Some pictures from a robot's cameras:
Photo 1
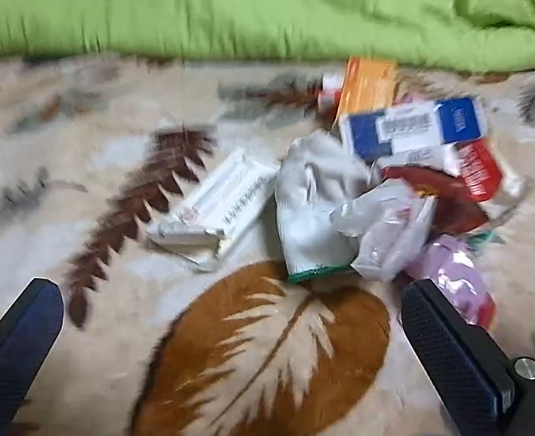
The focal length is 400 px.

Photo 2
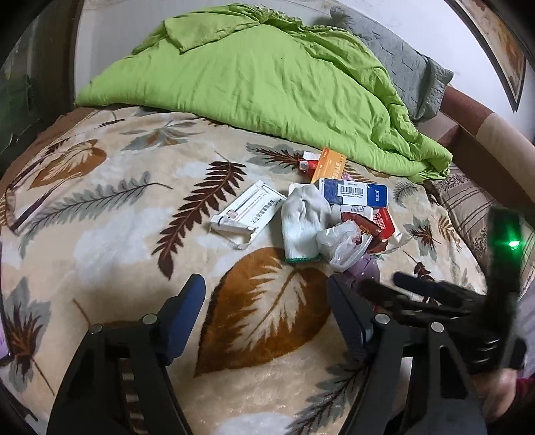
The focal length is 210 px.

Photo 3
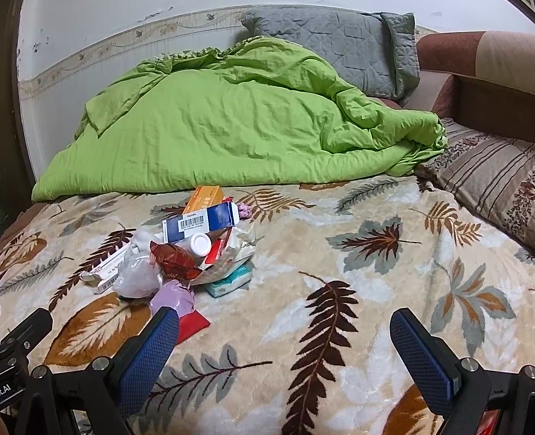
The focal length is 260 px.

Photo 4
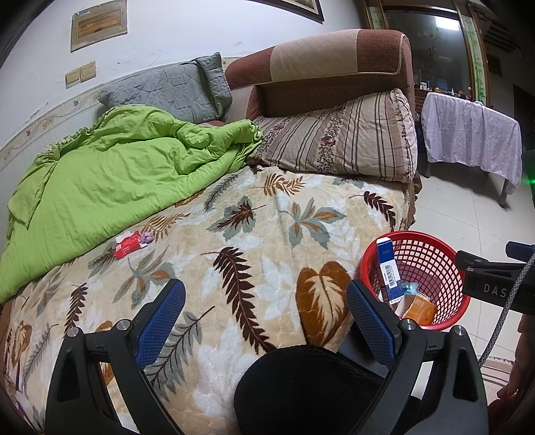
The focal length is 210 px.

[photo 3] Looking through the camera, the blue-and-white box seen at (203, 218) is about 33.6 centimeters away.
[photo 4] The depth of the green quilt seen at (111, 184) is 54.7 centimeters.
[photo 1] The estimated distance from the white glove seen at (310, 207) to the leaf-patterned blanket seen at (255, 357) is 10.0 centimeters.
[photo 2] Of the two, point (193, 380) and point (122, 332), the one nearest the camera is point (122, 332).
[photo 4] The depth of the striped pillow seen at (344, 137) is 56.4 centimeters.
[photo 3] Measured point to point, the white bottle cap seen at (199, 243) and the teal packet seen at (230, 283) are 6.1 centimeters apart.
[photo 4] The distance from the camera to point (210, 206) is 55.8 centimeters.
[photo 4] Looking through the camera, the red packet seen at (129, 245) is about 41.1 centimeters away.
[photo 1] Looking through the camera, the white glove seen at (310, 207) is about 25.2 centimeters away.
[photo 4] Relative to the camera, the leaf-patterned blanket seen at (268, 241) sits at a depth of 38.4 centimeters.
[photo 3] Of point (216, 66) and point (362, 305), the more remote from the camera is point (216, 66).
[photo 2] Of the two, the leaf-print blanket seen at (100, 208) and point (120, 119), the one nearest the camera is the leaf-print blanket seen at (100, 208).
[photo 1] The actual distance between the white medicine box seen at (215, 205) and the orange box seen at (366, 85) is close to 18.0 centimeters.
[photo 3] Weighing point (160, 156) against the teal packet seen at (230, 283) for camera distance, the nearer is the teal packet seen at (230, 283).
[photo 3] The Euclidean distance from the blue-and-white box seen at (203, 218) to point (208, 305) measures 11.7 centimeters.
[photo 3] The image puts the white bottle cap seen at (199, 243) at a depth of 30.6 centimeters.
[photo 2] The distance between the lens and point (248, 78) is 42.3 centimeters.
